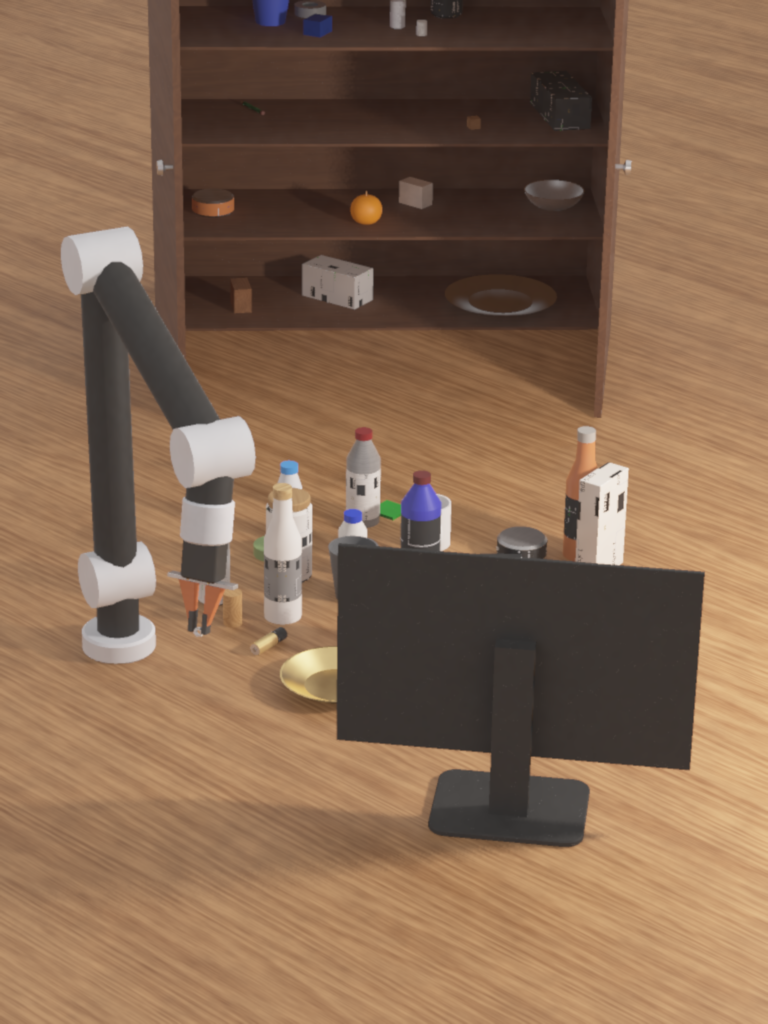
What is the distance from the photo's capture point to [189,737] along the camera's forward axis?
4.020m

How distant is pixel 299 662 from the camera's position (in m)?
4.194

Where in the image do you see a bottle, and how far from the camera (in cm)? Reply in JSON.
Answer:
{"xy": [421, 515], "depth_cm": 444.7}

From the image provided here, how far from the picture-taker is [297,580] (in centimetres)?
431.9

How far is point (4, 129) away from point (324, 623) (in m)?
2.643

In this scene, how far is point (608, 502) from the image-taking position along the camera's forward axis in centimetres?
445.0

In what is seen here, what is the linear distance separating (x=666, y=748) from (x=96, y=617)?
1007 mm

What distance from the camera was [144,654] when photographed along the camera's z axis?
13.865 feet

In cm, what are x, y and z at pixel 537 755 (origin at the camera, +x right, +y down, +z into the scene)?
(21.6, 34.3, 380.1)

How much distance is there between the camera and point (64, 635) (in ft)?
14.097

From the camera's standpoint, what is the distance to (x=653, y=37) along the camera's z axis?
739.5 cm

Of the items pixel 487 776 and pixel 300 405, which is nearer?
pixel 487 776

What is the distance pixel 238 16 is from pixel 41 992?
8.271 feet

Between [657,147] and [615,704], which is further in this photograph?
[657,147]

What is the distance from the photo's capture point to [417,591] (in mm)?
3714

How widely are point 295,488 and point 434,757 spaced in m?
0.656

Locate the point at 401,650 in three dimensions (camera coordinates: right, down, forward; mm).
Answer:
(24, 193, 3758)

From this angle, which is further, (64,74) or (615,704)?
(64,74)
